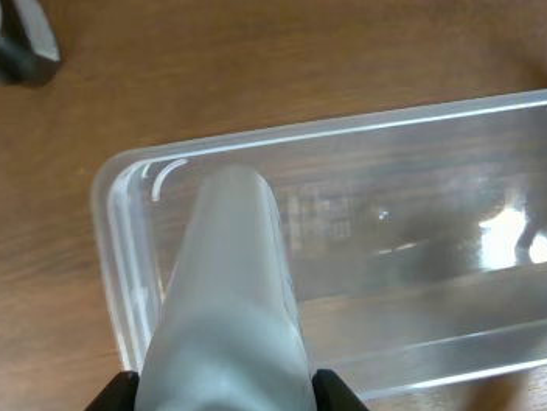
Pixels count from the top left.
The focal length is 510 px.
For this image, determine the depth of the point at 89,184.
300 mm
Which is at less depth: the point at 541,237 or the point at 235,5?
the point at 235,5
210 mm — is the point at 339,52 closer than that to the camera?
no
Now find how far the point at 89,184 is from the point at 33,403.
153 mm
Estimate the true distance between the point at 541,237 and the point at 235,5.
258 mm
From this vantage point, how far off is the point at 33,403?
318 mm
